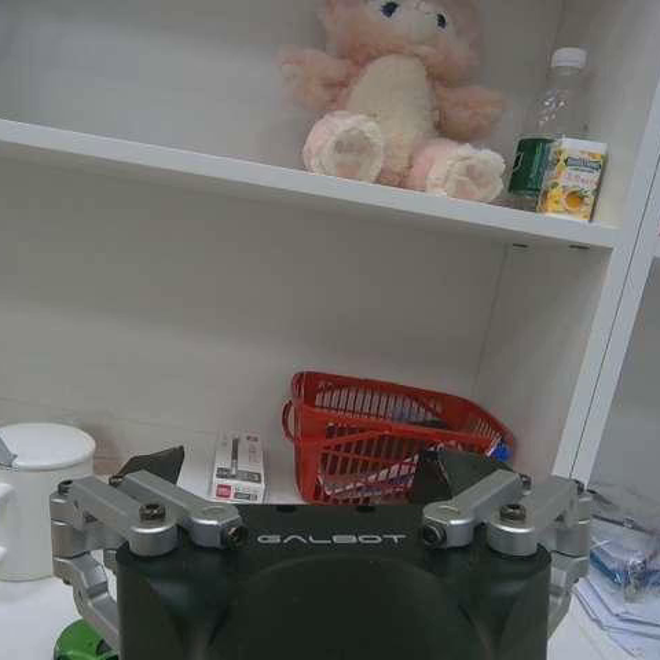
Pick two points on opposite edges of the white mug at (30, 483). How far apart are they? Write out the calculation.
Physical size ≈ 12.1 cm
Edges: (15, 580), (41, 423)
Size in pixels = sqrt((41 - 15)^2 + (580 - 423)^2) = 159 px
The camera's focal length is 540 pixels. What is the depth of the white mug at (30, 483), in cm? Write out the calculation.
Depth = focal length * physical size / size in pixels = 540 * 12.1 / 159 = 41.1 cm
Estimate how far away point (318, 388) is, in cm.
72.8
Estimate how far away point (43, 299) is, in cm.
72.9
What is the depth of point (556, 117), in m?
0.55
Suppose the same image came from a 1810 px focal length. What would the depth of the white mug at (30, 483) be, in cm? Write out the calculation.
Depth = focal length * physical size / size in pixels = 1810 * 12.1 / 159 = 137.7 cm
